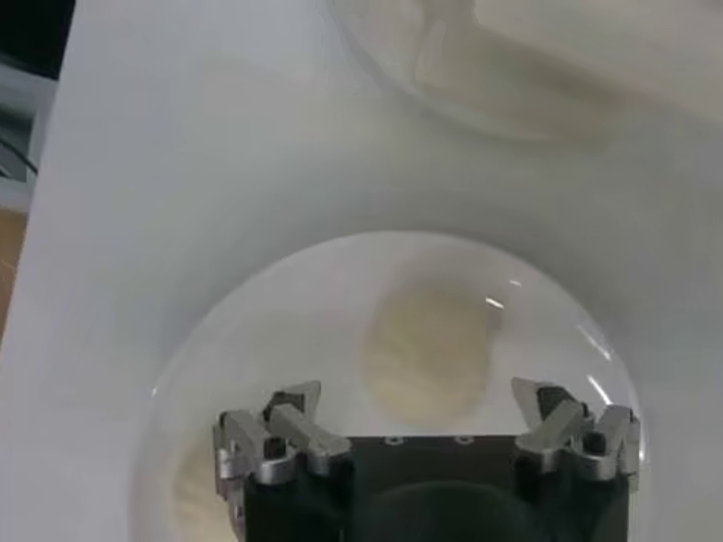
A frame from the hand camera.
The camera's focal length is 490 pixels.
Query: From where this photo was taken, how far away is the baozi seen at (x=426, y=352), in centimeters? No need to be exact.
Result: 30 cm
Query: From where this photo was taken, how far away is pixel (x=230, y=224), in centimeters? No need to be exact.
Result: 30 cm
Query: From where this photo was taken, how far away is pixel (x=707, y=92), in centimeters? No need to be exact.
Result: 12 cm
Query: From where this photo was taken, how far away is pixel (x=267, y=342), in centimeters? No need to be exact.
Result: 29 cm
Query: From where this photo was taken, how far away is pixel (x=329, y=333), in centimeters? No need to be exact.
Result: 29 cm
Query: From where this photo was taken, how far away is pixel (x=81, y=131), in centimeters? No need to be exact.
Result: 30 cm
